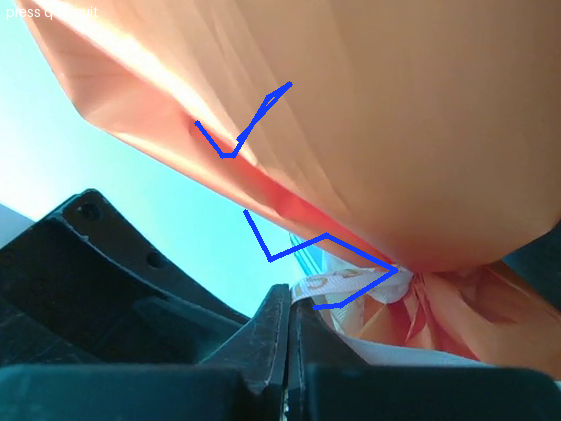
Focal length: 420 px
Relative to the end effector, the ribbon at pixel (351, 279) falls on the right.
